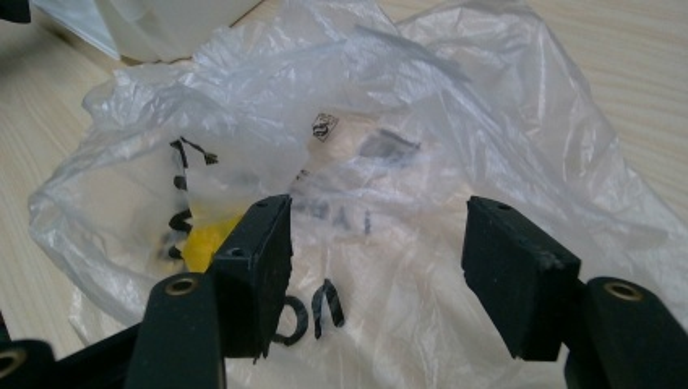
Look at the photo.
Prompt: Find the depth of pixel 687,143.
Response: That's 19.1 centimeters.

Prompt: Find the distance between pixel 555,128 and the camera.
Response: Around 19.9 centimeters.

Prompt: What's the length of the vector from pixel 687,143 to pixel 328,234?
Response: 20.3 centimeters

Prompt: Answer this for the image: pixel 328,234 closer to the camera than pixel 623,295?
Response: nope

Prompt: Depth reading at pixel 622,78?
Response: The depth is 22.2 centimeters.

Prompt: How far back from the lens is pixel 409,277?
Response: Estimated at 18.2 centimeters.

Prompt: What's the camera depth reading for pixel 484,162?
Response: Roughly 19.8 centimeters from the viewpoint.

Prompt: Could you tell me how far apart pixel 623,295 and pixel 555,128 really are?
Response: I'd say 16.2 centimeters.

